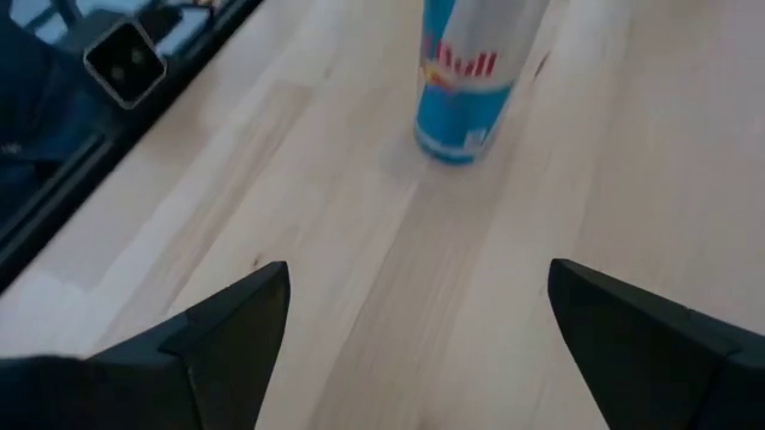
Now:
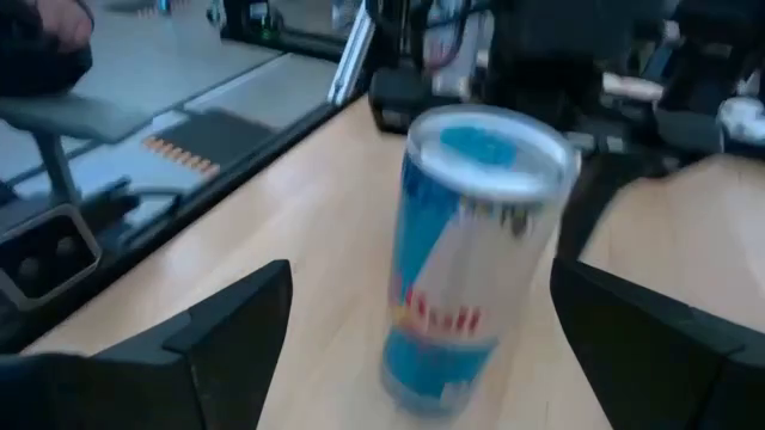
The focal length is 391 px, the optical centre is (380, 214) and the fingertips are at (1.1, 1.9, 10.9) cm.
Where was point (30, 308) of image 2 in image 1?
[129, 109]
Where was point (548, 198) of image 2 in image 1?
out of view
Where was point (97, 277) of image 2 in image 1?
[169, 85]
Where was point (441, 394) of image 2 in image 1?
[464, 144]
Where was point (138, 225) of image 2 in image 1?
[187, 37]
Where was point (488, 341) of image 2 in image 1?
[505, 80]
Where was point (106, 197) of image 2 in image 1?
[154, 5]
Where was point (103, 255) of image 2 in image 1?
[168, 65]
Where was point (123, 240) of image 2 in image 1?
[179, 52]
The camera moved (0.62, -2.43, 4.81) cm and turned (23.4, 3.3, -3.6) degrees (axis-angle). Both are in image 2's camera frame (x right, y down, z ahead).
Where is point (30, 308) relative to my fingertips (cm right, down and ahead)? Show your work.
Match in image 1: (129, 109)
Lens distortion: small
Corrected for the turn = (129, 109) rotated by (-23.4, -3.3, 3.6) degrees = (107, 254)
Shift in x = 107 - 30 = 77 px
Pixels from centre = 107 - 380 = -273 px
Depth = (focal length * move right - pixels from centre * move ahead) / shift = (391 * 0.62 - (-273) * 4.81) / 77 = (242.42 - (-1313.13)) / 77 = 1555.55 / 77 = 20.2 cm
Right of the camera: about -18.3 cm
Down from the camera: about 4.9 cm
From the fingertips = (right, down, depth) - fingertips = (-18.3, 4.9, 20.2) - (1.1, 1.9, 10.9) = (-19.4, 3.0, 9.3) cm
Would closing now pinch that exact spot? no
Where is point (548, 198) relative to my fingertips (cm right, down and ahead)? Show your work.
Match in image 1: out of view, so can't triangulate
Depth by eye: about 10.9 cm
Right of the camera = (x - centre x) * depth / focal length = (548 - 380) * 10.9 / 391 = 4.7 cm
Down from the camera = (y - centre y) * depth / focal length = (198 - 214) * 10.9 / 391 = -0.4 cm
From the fingertips = (right, down, depth) - fingertips = (4.7, -0.4, 10.9) - (1.1, 1.9, 10.9) = (3.6, -2.3, 0.0) cm
Would closing now pinch that exact spot? no
